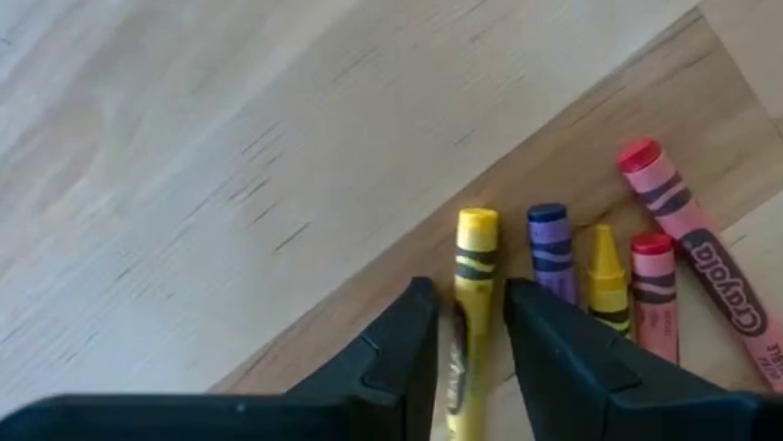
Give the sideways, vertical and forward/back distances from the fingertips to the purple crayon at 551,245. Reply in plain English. 12 millimetres to the right, 21 millimetres up and 15 millimetres back.
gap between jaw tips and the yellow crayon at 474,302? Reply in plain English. I estimate 15 millimetres.
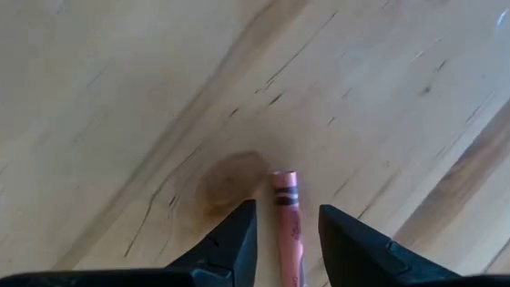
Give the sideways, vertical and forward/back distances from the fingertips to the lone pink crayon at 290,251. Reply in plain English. 1 millimetre to the left, 15 millimetres down and 1 millimetre back.
